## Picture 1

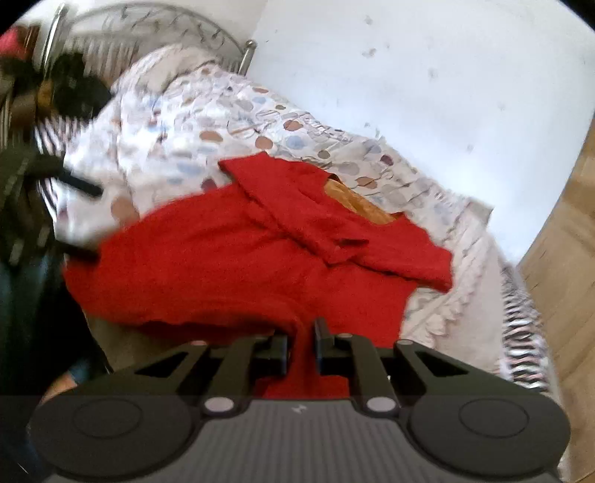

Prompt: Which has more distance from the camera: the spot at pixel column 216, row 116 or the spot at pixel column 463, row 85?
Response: the spot at pixel column 463, row 85

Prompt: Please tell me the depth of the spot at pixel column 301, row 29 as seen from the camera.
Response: 143.7 cm

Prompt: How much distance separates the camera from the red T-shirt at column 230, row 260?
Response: 31.7 cm

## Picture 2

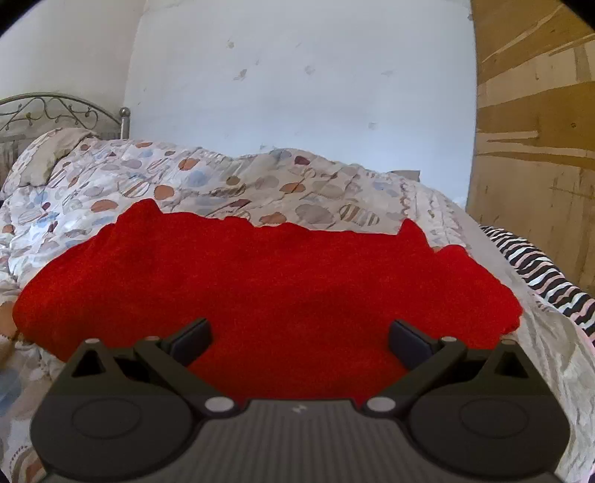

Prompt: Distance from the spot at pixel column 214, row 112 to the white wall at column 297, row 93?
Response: 52.3 cm

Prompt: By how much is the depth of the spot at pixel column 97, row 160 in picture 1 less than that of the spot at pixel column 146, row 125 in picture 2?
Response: 111.1 cm

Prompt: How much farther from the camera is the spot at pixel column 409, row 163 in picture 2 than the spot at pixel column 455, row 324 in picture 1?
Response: 100.3 cm

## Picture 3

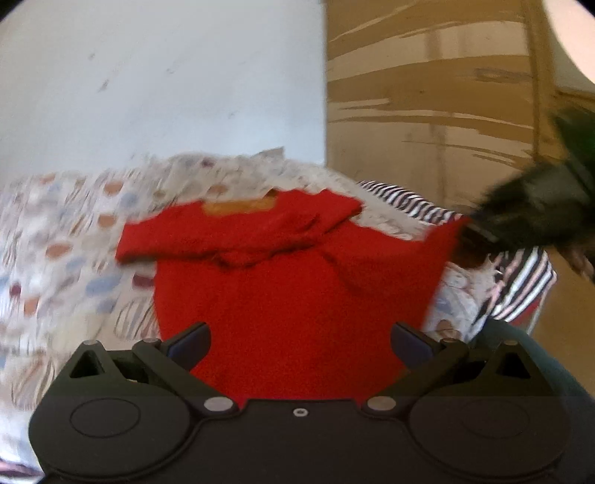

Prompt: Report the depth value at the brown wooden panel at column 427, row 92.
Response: 89.2 cm

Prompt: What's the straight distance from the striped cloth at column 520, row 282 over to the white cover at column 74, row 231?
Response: 92.4 cm

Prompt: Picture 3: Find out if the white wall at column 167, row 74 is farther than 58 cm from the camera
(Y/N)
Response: Y

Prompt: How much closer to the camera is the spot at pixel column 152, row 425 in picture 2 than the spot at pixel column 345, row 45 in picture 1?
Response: 131.6 cm

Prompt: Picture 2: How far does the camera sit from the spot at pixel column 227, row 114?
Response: 145.9 cm

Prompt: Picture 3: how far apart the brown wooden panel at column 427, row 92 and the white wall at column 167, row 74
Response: 136.3 cm

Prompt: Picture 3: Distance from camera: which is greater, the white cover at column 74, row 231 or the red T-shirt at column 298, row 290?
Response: the white cover

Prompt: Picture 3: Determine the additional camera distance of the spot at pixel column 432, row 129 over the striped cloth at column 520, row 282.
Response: 53.4 cm

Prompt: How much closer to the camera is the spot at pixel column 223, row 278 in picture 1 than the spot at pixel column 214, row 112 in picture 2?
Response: 117.3 cm

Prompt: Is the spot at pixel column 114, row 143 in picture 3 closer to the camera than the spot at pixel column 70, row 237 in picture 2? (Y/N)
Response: N

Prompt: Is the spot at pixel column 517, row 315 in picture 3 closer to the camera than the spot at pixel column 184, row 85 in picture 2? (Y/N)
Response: Y

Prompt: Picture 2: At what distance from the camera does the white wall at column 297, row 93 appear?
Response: 135.3 cm

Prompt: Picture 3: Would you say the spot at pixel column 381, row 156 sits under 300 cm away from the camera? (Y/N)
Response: Y

